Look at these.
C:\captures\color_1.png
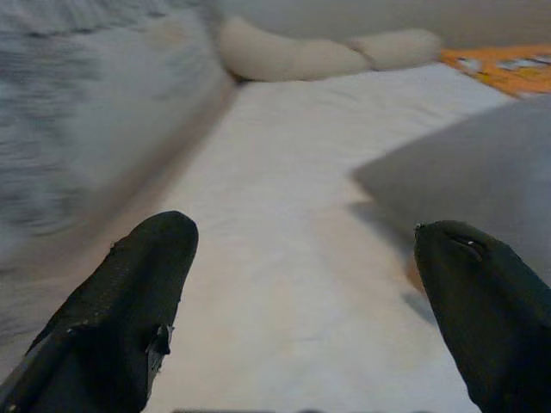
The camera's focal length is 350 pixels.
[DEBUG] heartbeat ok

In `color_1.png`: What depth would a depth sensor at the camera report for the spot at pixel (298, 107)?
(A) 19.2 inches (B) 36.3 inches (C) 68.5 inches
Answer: B
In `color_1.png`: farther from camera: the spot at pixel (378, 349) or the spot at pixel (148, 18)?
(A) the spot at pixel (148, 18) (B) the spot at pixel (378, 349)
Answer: A
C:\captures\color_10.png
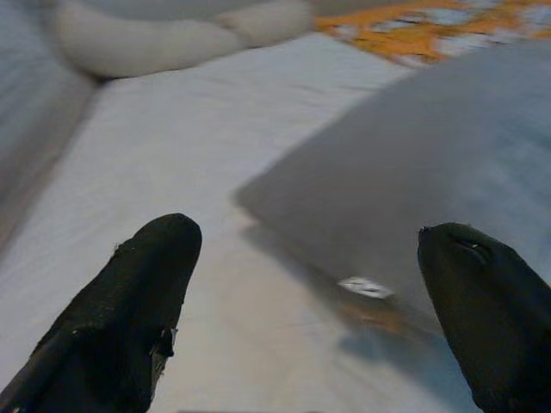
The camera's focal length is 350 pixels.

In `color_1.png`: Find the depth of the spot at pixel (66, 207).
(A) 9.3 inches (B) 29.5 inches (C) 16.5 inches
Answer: C
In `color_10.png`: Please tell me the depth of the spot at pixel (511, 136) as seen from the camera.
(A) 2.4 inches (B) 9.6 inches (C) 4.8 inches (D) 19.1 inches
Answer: B
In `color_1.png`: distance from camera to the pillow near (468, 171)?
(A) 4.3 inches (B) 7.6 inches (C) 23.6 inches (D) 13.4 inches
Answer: D
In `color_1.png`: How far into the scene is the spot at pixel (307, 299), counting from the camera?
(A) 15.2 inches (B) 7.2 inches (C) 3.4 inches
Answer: A
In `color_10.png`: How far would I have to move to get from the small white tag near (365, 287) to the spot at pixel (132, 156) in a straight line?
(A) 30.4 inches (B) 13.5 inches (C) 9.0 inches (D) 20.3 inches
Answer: D
